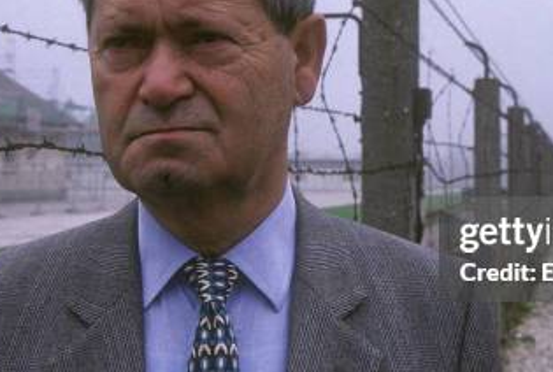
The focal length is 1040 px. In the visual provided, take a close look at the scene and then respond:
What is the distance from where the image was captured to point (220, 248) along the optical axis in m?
1.54

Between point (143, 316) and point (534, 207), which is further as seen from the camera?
point (534, 207)

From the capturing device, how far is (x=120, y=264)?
156 centimetres

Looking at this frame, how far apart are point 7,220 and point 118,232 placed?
19864 millimetres

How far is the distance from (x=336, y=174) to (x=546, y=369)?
183 inches

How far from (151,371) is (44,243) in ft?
0.95

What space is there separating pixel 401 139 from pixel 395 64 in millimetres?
247

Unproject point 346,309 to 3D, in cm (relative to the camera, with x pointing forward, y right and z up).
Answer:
(156, 10, -18)

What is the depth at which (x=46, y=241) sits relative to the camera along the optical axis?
64.2 inches

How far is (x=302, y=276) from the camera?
5.19 feet

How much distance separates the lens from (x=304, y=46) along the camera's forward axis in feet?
5.32

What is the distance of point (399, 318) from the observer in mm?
1601

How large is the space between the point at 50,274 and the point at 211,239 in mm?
252

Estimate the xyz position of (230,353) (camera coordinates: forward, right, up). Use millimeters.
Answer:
(1446, -62, -228)

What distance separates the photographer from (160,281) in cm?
154

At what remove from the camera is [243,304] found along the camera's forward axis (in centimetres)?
154

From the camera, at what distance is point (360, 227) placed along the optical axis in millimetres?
1749

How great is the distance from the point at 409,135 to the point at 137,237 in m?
1.95

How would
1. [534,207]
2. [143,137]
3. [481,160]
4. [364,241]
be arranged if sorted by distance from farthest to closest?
[534,207] → [481,160] → [364,241] → [143,137]

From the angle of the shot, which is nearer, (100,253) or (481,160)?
(100,253)

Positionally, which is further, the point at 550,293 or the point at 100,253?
the point at 550,293

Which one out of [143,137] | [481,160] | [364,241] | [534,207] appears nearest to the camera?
[143,137]

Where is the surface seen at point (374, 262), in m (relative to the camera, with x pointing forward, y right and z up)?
(1.67, 0.16, -0.12)
